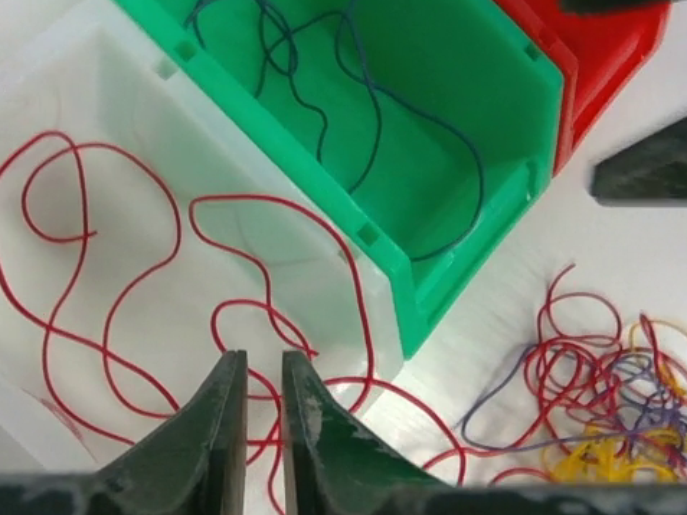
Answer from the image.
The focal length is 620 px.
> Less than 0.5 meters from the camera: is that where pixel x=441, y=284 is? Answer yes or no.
yes
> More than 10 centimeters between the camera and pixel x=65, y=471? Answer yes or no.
yes
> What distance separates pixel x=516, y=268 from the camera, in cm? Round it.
about 34 centimeters
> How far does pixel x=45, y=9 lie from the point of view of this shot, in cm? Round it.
about 27 centimeters
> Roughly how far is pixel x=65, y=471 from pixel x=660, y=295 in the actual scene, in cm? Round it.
about 33 centimeters
